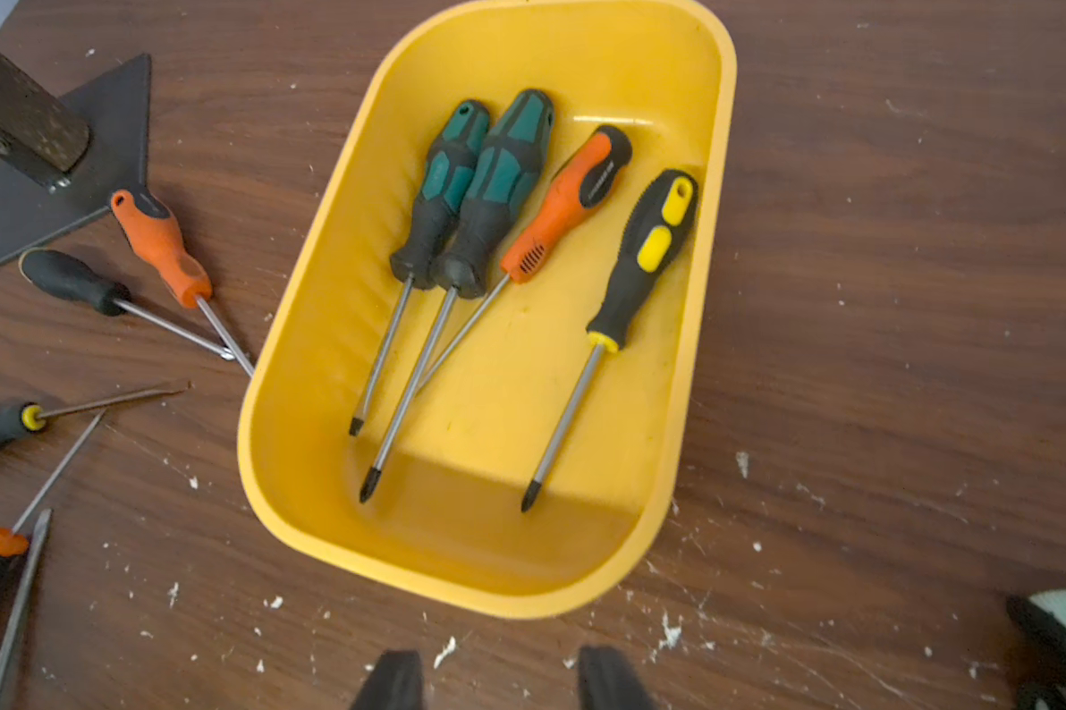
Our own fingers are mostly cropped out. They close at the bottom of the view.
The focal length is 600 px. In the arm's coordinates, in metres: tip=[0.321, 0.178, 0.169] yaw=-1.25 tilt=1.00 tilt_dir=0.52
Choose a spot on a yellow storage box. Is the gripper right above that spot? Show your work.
Yellow storage box: pixel (479, 593)
Spot straight below the gripper: (613, 697)
Offset right in the picture ~ -0.030 m
Offset up in the picture ~ 0.026 m
Picture right, in the arm's axes = (cos(yaw), sin(yaw)) = (cos(-1.25), sin(-1.25)) = (0.315, -0.949)
Picture up, in the arm's axes = (-sin(yaw), cos(yaw)) = (0.949, 0.315)
Move = offset right * picture right + offset up * picture up = -0.030 * (0.315, -0.949) + 0.026 * (0.949, 0.315) = (0.015, 0.037) m
New position = tip + move = (0.321, 0.178) + (0.015, 0.037) = (0.336, 0.215) m
Length of the move = sqrt(0.015**2 + 0.037**2) = 0.040 m
Lined up (within 0.02 m)? 0.040 >= 0.02, so no
